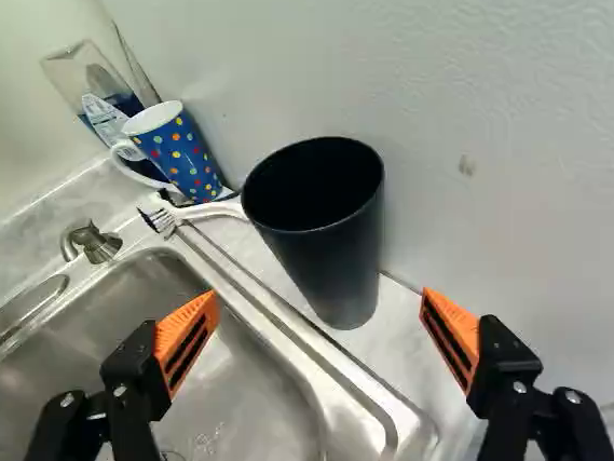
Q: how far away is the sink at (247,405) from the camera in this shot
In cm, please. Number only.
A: 41.7
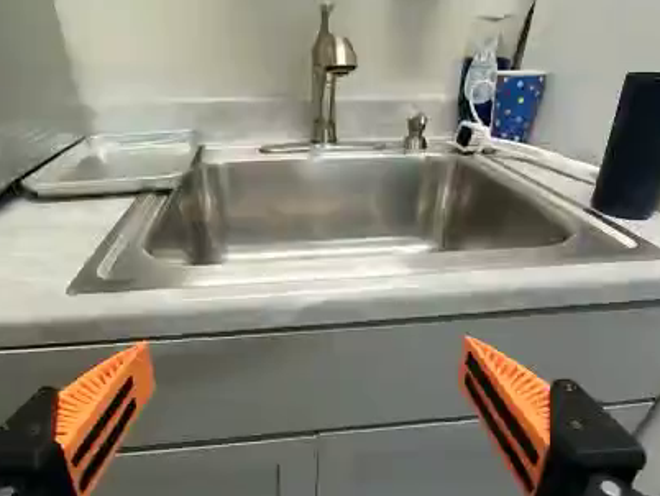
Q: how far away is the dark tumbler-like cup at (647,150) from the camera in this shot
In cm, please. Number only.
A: 49.2
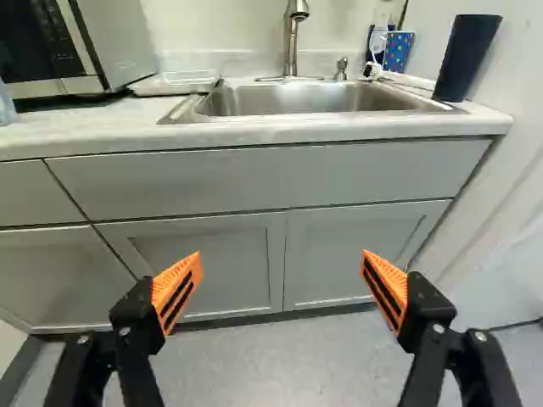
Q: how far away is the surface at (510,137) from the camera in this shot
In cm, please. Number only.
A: 41.5
